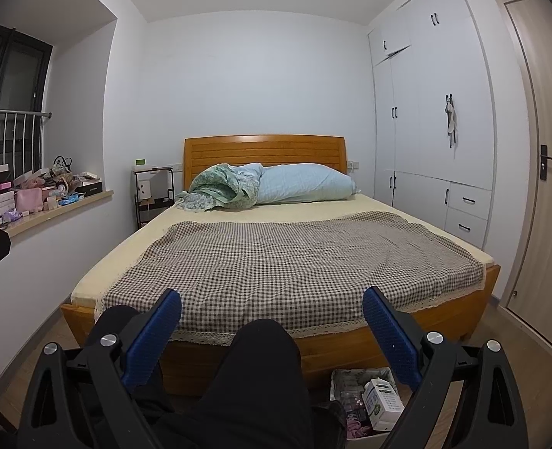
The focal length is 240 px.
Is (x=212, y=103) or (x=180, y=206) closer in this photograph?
(x=180, y=206)

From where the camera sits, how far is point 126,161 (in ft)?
6.284

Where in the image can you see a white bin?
[367, 404]

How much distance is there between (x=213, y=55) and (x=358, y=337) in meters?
2.714

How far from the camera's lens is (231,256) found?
2.754 feet

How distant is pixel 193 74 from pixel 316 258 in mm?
2319

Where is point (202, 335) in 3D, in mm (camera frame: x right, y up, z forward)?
(-186, -283, 535)

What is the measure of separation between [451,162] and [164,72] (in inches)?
111.69

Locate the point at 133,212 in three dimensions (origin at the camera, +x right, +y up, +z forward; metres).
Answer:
(-1.443, 0.120, 2.102)

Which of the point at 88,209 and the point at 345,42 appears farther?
the point at 345,42

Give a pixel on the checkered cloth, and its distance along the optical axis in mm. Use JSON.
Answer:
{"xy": [286, 261], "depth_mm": 799}

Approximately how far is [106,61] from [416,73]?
8.942ft

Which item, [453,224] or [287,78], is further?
[287,78]

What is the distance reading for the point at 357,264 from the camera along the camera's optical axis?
776 mm

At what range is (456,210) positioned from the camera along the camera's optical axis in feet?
4.578

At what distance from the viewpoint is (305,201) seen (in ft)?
6.123

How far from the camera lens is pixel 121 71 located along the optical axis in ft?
4.991

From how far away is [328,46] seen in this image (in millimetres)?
2156

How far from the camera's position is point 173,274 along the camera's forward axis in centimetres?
68.6
